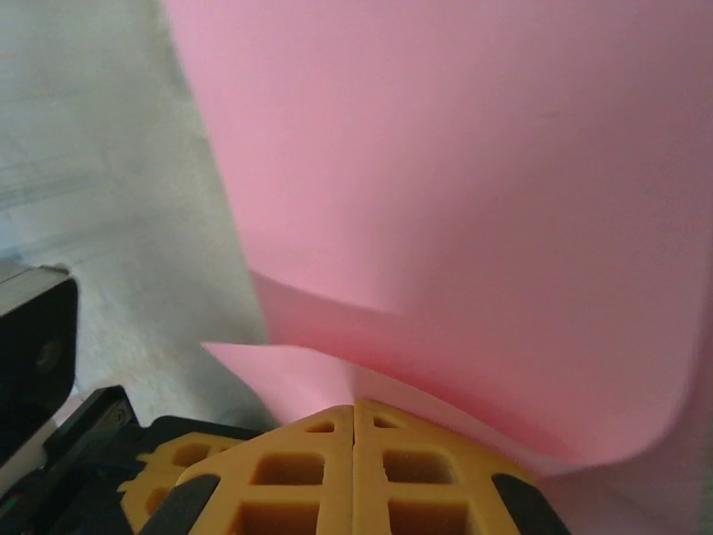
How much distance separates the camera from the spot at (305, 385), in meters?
About 0.118 meters.
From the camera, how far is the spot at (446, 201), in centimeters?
About 7.0 centimeters.
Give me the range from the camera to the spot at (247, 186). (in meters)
About 0.109 meters.
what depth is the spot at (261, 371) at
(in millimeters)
About 136 millimeters.
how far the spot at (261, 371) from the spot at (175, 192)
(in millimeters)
About 63 millimeters.
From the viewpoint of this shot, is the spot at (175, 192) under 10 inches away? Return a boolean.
True
